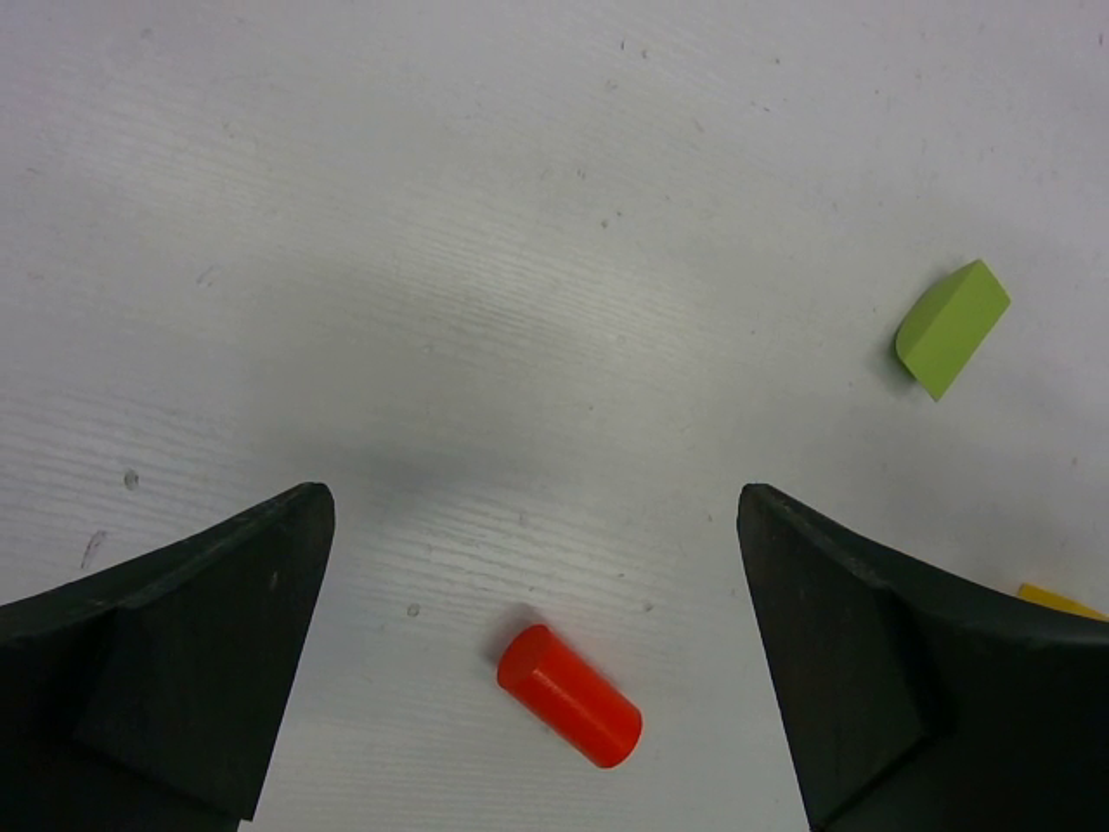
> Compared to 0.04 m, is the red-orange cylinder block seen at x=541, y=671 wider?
No
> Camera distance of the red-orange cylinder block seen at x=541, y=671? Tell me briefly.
I'd say 0.215 m.
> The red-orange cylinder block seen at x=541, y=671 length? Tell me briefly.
It measures roughly 0.053 m.
